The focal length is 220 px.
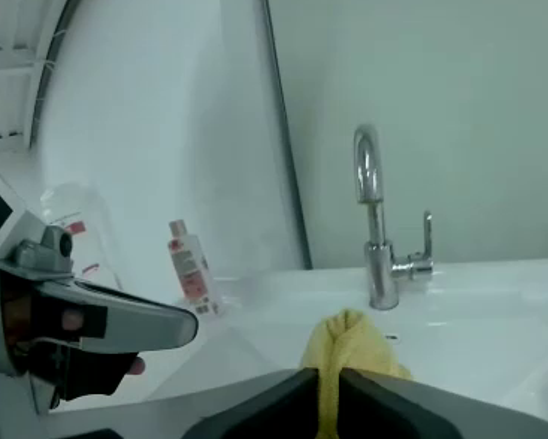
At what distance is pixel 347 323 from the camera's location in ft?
0.35

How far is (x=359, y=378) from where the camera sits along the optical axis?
0.08m

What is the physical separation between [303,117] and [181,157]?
0.32m

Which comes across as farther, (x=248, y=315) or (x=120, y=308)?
(x=248, y=315)

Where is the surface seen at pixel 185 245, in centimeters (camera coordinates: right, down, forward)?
(-17.1, 4.6, 43.9)

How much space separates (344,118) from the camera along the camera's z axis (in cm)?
49.8

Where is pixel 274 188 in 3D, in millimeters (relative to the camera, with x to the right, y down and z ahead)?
(-1, -73, 550)

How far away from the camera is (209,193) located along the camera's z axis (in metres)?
0.55

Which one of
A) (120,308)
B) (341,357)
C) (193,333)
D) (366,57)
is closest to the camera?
(341,357)

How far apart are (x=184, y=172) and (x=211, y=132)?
5.43 inches

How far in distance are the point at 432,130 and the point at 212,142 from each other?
46.7 cm

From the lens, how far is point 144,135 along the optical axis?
0.69 m

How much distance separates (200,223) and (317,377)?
54.5cm

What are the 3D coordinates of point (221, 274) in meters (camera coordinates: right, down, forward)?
(-0.136, 0.135, 0.573)

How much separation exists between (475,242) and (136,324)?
563 millimetres

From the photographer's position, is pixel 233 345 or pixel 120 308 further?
pixel 233 345

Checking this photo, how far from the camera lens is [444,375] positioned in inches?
8.22

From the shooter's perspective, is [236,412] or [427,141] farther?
[427,141]

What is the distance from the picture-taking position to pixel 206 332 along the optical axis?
16.11 inches

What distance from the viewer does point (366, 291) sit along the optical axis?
358 mm

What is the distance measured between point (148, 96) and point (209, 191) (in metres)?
0.40

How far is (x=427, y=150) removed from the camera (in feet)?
1.32

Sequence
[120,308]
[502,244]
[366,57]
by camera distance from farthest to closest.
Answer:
[366,57] > [502,244] > [120,308]
